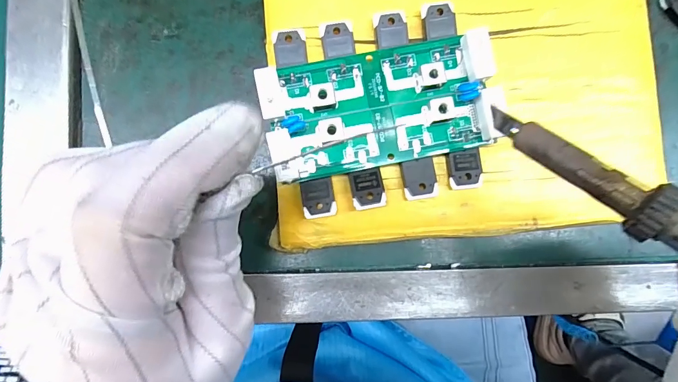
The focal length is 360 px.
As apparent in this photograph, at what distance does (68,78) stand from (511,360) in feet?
1.357

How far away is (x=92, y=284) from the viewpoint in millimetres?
83

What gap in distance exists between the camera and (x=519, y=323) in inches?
14.48

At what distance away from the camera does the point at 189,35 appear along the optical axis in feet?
0.624

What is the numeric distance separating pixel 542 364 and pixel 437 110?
1.136ft

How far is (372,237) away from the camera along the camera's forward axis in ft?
0.579

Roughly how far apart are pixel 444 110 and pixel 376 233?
0.065 meters

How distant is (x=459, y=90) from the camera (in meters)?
0.169

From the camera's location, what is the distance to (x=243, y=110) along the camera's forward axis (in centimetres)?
11.0

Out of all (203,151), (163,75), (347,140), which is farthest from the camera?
(163,75)

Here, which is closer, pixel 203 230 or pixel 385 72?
pixel 203 230

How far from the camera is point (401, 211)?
0.177 m

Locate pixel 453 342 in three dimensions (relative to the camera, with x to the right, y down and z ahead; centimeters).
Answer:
(10.9, 14.5, 34.6)

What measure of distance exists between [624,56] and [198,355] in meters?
0.238

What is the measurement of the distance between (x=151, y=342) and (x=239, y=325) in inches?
1.26

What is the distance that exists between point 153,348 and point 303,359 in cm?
20.0

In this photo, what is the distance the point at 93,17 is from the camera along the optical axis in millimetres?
185

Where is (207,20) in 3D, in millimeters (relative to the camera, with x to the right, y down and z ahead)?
(-70, -90, 191)

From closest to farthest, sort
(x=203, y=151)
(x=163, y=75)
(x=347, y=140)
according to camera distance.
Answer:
(x=203, y=151), (x=347, y=140), (x=163, y=75)

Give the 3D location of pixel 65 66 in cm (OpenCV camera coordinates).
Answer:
(-13.6, -6.2, 18.1)

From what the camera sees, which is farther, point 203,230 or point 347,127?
point 347,127

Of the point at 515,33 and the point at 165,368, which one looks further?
the point at 515,33

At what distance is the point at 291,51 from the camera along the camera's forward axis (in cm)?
17.0
